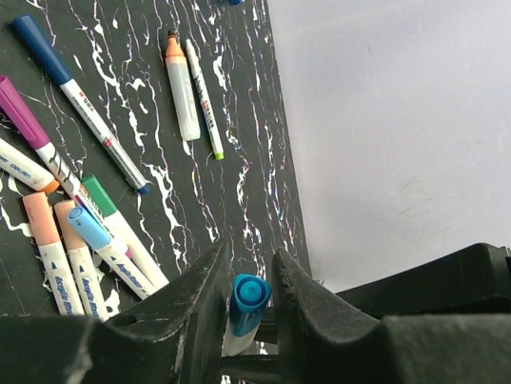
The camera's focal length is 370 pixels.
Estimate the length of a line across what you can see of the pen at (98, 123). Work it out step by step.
True span ≈ 13.8 cm
Opposite edges: (19, 17), (148, 189)
Span in the image = √((148 − 19)² + (189 − 17)²) = 215 px
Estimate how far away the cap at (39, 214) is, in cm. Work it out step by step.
True span ≈ 3.1 cm
Opposite edges: (33, 193), (49, 244)
Span in the image = √((49 − 33)² + (244 − 193)²) = 53 px
Depth = focal length × true span ÷ span in the image = 370 × 3.1 ÷ 53 = 21.6 cm
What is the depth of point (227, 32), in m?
0.483
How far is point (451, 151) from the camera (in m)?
0.636
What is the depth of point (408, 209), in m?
0.685
